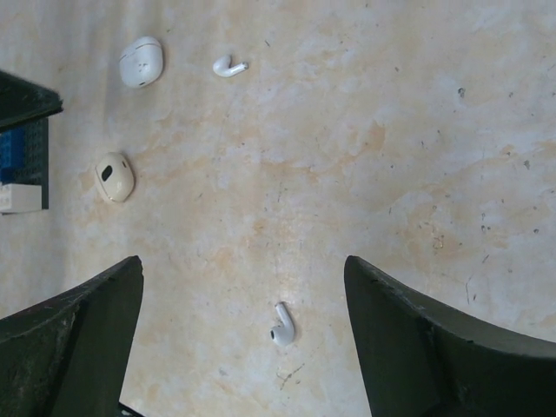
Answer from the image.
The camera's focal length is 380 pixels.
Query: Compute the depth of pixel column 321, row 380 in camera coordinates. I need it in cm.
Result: 27.6
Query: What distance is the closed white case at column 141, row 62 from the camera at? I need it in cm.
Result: 36.4
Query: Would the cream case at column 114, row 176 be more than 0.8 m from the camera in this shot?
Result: nope
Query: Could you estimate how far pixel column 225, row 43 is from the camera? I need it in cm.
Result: 33.6
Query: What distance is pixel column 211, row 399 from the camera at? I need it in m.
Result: 0.330
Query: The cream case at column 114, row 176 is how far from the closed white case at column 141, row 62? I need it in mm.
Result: 118
